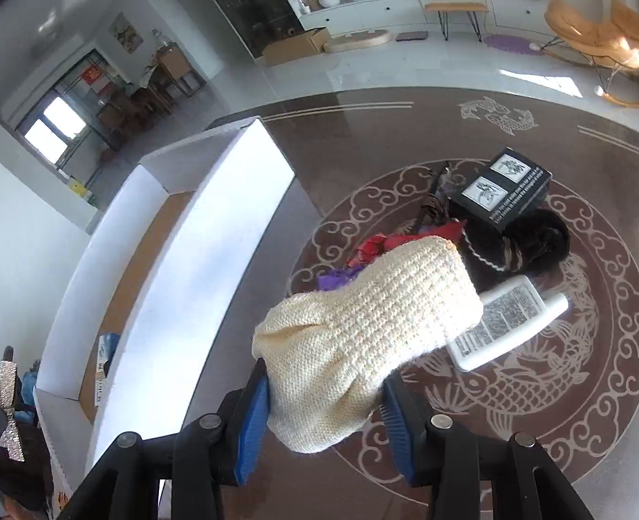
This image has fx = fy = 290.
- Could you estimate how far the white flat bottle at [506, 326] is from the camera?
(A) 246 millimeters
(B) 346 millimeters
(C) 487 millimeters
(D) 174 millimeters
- D
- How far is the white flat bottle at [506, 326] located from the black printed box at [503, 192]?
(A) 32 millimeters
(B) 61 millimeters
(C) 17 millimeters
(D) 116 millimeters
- D
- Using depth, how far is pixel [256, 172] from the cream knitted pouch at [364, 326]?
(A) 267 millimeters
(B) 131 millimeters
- A
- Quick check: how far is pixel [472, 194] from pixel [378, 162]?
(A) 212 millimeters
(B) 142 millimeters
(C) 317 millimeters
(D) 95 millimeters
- B
